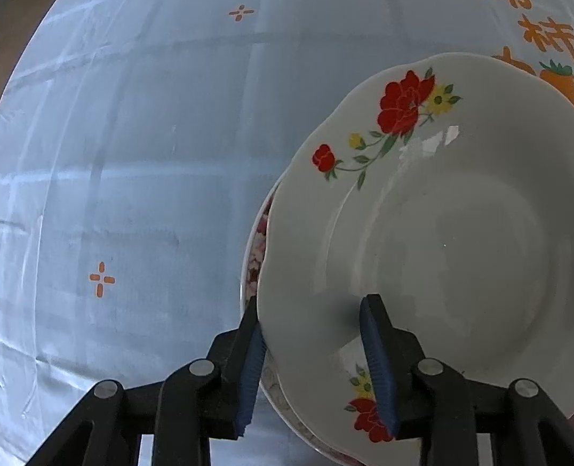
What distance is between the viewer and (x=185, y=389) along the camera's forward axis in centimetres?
6.9

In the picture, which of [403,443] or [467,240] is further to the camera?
[467,240]

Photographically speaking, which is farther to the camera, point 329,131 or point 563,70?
point 563,70

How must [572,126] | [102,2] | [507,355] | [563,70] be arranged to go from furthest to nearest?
[102,2] → [563,70] → [507,355] → [572,126]

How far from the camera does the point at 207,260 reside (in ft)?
0.576

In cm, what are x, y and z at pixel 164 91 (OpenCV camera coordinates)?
(-8.8, -9.8, 20.4)

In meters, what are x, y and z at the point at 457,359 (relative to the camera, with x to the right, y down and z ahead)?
(0.075, 0.057, 0.124)

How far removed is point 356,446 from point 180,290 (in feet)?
0.394

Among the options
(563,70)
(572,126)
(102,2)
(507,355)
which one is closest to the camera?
(572,126)

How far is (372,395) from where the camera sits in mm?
113

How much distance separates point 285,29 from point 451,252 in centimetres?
19.1

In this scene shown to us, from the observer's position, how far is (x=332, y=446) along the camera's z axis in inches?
4.01

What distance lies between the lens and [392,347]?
3.35 inches

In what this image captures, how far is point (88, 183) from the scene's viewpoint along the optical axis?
0.195 m

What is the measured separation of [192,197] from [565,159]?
19.8cm

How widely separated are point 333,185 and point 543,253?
110mm

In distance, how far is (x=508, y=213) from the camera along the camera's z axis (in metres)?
0.125

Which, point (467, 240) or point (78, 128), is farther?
point (78, 128)

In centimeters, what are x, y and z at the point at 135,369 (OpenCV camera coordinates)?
(-8.9, 8.0, 16.6)

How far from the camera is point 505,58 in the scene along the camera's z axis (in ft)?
0.616

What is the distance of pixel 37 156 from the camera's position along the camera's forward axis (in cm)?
20.8

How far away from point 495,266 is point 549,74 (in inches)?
7.82

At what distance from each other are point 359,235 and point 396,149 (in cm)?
3.7
